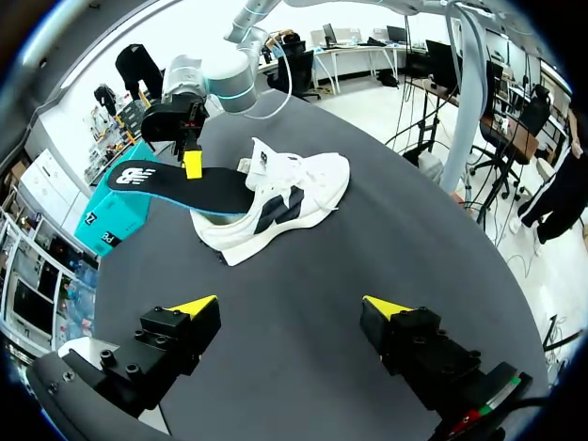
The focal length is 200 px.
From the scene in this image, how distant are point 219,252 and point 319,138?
1.227ft

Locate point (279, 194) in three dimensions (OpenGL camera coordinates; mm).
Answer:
(-21, 39, -295)

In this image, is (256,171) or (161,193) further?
(256,171)

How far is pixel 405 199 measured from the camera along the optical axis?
0.32m

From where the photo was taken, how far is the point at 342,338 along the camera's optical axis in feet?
0.72

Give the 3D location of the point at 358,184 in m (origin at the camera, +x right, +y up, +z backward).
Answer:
(0.126, 0.070, -0.367)

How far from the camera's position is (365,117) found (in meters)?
1.98

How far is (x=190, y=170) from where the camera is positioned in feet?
0.81

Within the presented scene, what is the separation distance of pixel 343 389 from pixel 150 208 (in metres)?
0.69

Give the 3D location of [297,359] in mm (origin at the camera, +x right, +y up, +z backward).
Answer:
(6, -183, -215)

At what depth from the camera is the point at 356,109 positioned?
213.8cm

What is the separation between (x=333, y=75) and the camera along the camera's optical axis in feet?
9.13

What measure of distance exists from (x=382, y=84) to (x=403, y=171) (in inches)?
141.34

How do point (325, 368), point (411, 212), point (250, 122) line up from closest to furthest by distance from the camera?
1. point (325, 368)
2. point (411, 212)
3. point (250, 122)

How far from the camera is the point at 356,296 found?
249 mm

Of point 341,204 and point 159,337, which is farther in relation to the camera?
point 341,204

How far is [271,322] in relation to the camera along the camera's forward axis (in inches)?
10.04

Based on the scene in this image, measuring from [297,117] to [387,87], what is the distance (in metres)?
3.14

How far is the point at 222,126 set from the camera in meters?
0.75

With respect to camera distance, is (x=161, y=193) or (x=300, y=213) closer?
(x=161, y=193)

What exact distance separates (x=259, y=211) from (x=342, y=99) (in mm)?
2850

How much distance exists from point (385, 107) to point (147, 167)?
2.69 metres

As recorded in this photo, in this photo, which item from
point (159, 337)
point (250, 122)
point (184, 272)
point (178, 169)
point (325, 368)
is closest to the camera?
point (159, 337)
